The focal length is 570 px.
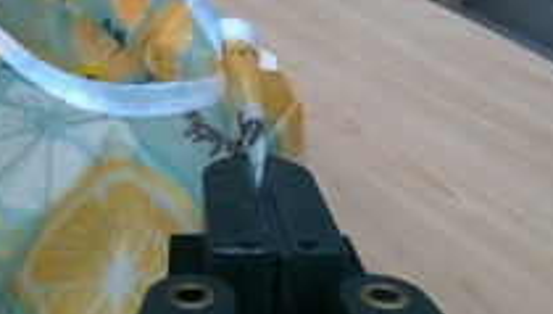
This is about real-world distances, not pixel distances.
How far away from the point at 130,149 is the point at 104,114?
1.4 cm

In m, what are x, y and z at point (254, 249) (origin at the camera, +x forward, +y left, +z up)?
(0.081, 0.003, -0.013)

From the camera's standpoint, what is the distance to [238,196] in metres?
0.096

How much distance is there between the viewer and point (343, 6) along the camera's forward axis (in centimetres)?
50.2

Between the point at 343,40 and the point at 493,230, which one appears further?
the point at 343,40

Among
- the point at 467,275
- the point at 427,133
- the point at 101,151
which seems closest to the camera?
the point at 101,151

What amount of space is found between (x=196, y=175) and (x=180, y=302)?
8.2cm

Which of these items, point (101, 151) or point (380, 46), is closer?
point (101, 151)

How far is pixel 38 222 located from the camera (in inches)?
5.55

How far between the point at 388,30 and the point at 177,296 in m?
0.444

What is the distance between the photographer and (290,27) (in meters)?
0.470

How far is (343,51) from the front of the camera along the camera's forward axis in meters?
0.457

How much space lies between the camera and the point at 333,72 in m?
0.438

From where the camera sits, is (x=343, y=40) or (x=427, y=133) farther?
(x=343, y=40)

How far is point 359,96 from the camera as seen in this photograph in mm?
423

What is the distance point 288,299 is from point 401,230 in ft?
0.897

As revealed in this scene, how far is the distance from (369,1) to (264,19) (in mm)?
100

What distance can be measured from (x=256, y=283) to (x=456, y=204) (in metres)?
0.306

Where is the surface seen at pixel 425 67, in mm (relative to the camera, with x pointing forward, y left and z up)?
(458, -112, 69)

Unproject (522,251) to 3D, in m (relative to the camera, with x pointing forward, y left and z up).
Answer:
(0.347, -0.139, -0.055)

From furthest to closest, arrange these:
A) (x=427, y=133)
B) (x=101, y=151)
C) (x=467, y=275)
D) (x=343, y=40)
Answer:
(x=343, y=40) > (x=427, y=133) > (x=467, y=275) > (x=101, y=151)

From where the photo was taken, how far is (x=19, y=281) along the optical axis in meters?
0.144

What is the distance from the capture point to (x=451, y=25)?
1.651 feet
